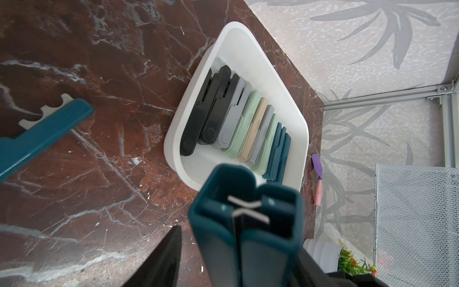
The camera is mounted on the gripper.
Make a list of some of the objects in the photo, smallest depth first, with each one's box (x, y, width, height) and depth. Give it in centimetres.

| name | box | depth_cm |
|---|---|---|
| white plastic tray | [164, 22, 145, 169] | 28.1 |
| teal plastic tool | [221, 90, 40, 68] | 29.6 |
| teal plastic tool | [263, 123, 20, 57] | 41.8 |
| teal plastic tool | [267, 133, 24, 51] | 42.4 |
| white flower pot | [303, 239, 39, 34] | 52.8 |
| purple and pink tool | [312, 154, 11, 52] | 67.1 |

